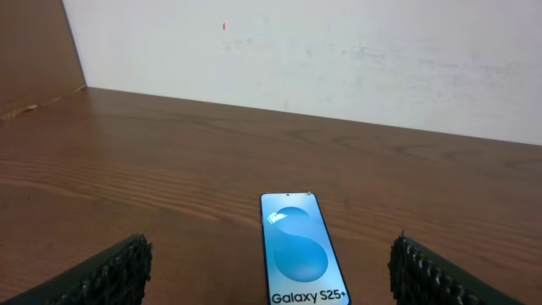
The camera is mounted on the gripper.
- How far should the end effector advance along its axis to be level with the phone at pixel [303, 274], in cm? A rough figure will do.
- 12 cm.
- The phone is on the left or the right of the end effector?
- Right.
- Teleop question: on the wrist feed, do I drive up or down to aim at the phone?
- Down.
